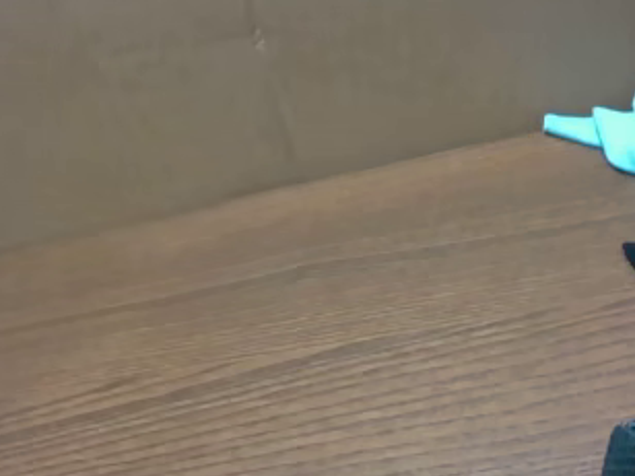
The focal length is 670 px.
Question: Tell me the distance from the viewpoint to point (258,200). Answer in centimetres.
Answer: It's about 63.9 centimetres away.

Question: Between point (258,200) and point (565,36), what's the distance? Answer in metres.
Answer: It comes to 0.310 metres.

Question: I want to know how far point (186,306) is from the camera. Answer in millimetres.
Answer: Approximately 506 millimetres.

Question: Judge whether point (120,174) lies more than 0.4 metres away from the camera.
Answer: yes

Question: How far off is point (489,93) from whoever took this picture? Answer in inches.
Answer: I'd estimate 23.7 inches.

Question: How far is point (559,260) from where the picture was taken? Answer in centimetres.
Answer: Maybe 43.2 centimetres.

